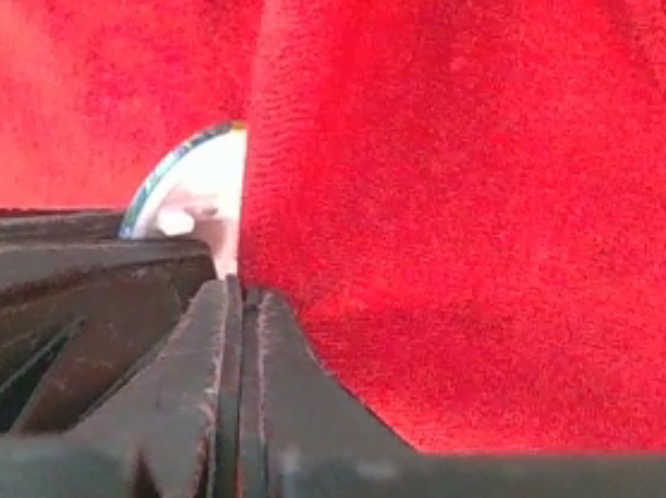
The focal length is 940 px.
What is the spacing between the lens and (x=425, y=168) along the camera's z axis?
6.63 inches

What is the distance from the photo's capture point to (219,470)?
77 mm

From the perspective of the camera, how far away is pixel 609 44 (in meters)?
0.169

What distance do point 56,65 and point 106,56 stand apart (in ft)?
0.053

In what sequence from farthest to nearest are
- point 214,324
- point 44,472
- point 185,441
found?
1. point 214,324
2. point 185,441
3. point 44,472

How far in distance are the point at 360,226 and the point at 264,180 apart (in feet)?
0.096

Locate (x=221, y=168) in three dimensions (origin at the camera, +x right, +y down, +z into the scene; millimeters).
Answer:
(-20, -15, 168)

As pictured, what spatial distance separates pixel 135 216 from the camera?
16.6 centimetres

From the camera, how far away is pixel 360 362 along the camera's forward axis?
0.557 feet

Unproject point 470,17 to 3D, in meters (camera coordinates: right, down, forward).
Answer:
(0.024, -0.041, 0.164)

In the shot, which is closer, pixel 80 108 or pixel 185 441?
pixel 185 441

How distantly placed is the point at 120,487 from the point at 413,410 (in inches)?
5.57

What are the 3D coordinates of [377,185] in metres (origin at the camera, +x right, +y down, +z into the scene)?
(0.007, -0.011, 0.164)

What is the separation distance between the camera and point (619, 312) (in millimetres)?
181

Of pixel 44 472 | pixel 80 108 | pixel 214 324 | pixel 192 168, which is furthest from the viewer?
pixel 80 108

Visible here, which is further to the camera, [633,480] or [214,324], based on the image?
[214,324]

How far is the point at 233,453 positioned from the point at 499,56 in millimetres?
107

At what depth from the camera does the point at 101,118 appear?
0.221m

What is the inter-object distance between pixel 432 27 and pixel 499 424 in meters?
0.076

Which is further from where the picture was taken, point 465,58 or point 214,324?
point 465,58

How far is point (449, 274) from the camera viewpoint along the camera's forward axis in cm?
17.6

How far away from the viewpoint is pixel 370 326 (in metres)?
0.171
